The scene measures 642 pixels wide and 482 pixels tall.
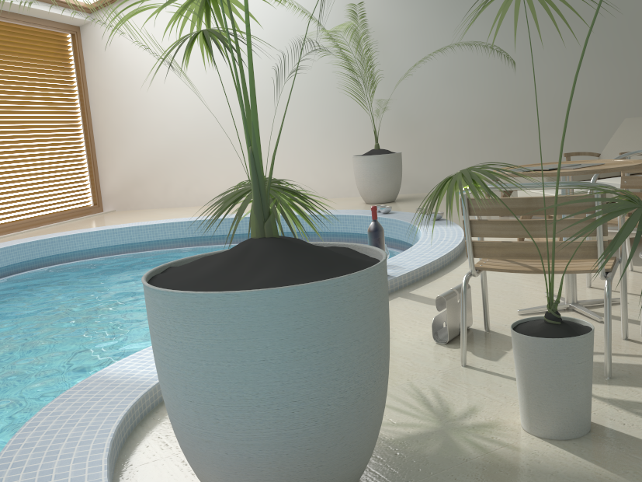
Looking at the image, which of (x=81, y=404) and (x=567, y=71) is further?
(x=567, y=71)

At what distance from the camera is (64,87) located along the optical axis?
10976mm

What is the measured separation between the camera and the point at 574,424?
2.10 meters

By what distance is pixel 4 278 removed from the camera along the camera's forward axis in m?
7.28

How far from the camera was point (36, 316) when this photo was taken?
17.9ft

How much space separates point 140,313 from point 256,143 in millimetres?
3738

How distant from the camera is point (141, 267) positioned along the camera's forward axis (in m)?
7.31

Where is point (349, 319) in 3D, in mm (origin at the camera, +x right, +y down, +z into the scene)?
(68, 187, 1642)

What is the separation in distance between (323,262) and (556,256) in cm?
129

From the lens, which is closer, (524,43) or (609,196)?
(609,196)

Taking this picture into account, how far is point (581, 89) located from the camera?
9232mm

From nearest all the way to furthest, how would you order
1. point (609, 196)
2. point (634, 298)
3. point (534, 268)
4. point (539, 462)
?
point (539, 462), point (534, 268), point (634, 298), point (609, 196)

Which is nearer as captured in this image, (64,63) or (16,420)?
(16,420)

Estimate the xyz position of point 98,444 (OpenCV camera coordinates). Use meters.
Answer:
(-0.70, 0.64, 2.16)

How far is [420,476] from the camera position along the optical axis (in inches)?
77.3

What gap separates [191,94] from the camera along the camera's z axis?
10675 mm

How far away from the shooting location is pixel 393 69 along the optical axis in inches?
387

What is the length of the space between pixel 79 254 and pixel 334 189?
3907 millimetres

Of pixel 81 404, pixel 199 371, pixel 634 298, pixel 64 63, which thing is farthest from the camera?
pixel 64 63

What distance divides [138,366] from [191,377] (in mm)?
1345

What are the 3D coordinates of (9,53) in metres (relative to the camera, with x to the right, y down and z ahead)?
(-4.46, -2.68, 9.75)

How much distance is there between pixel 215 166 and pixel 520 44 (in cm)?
483

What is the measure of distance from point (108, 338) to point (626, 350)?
10.6 feet
